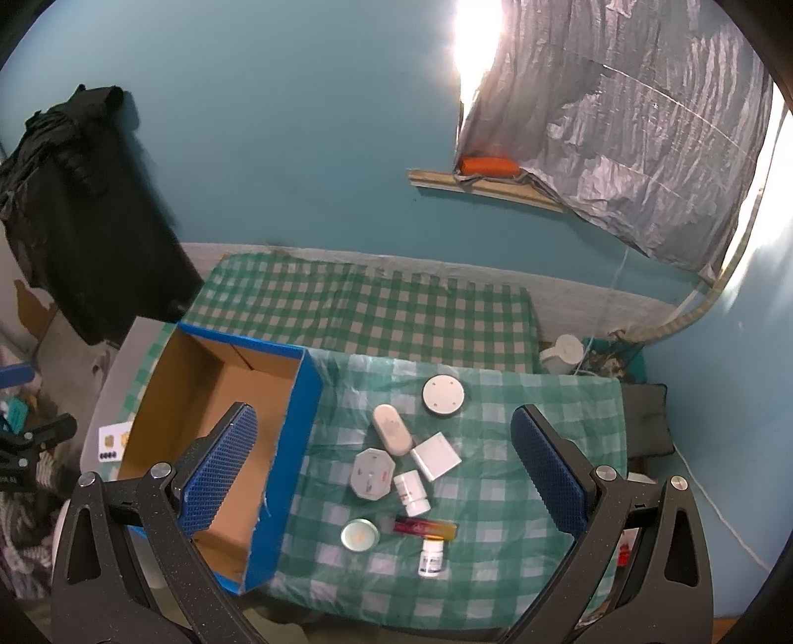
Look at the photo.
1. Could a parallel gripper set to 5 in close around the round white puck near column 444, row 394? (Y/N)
Y
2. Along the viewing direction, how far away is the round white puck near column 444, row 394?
The round white puck near column 444, row 394 is at a depth of 15.8 in.
